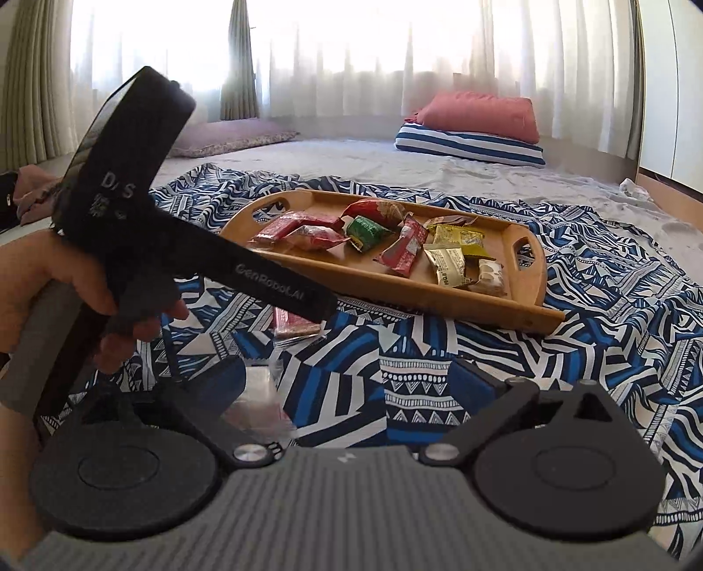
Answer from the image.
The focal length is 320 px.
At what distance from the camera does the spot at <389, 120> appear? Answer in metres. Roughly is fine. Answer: Around 1.60 m.
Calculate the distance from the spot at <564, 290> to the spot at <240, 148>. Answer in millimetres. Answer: Somewhere around 1498 mm.
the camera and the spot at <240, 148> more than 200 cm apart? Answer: No.
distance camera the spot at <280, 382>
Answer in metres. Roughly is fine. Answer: Its depth is about 0.20 m.
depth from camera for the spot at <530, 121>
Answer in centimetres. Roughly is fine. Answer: Roughly 111 cm from the viewpoint.
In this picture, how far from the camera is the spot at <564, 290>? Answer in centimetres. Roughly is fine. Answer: It's 30 cm away.
